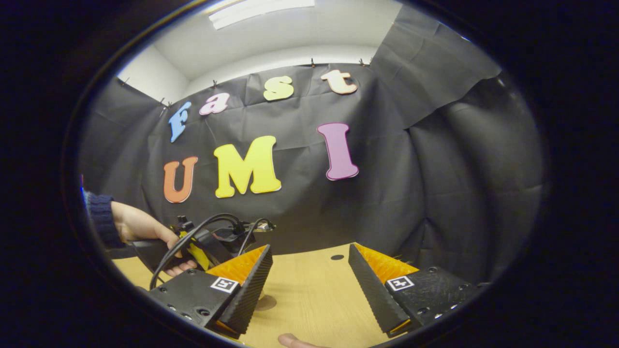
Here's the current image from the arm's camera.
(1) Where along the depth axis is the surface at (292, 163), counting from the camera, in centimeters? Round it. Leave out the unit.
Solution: 90
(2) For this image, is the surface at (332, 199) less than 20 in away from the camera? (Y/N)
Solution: N
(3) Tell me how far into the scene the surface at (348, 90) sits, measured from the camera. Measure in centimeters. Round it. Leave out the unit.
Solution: 107
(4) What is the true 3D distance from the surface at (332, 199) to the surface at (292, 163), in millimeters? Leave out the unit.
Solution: 325
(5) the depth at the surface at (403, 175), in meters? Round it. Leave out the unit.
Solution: 0.84
